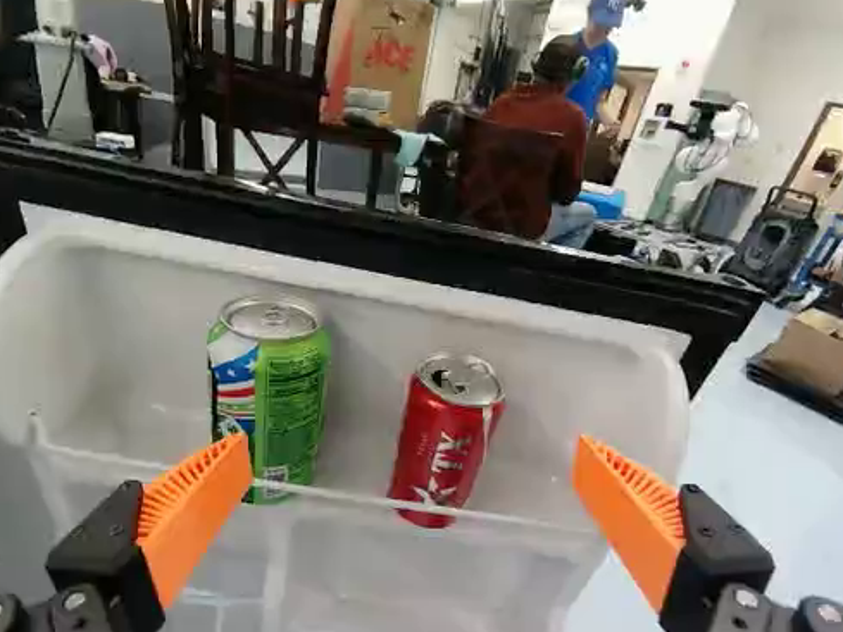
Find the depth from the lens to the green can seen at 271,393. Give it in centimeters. about 20.6 centimeters
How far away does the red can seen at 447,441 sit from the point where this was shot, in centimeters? about 22.4 centimeters
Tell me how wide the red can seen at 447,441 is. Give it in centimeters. about 4.8 centimeters
